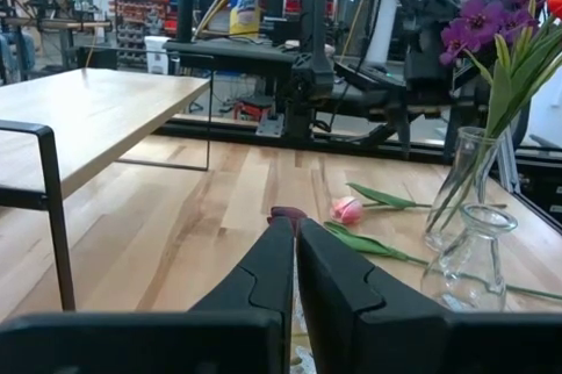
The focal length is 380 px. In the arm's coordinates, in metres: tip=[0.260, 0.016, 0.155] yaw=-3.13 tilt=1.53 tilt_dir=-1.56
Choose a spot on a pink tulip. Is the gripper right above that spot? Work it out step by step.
Pink tulip: pixel (346, 210)
Where the gripper would land: below the image
Offset right in the image ≈ 0.112 m
Offset up in the image ≈ 0.328 m
Image right, in the arm's axes = (cos(yaw), sin(yaw)) = (cos(-3.13), sin(-3.13)) = (-1.000, -0.012)
Image up, in the arm's axes = (-sin(yaw), cos(yaw)) = (0.012, -1.000)
Move = offset right × image right + offset up × image up = 0.112 × (-1.000, -0.012) + 0.328 × (0.012, -1.000) = (-0.108, -0.329) m
New position = tip + move = (0.260, 0.016) + (-0.108, -0.329) = (0.152, -0.313) m
Length of the move = √((-0.108)² + (-0.329)²) = 0.346 m
Lined up (within 0.02 m)? 0.346 ≥ 0.02, so no
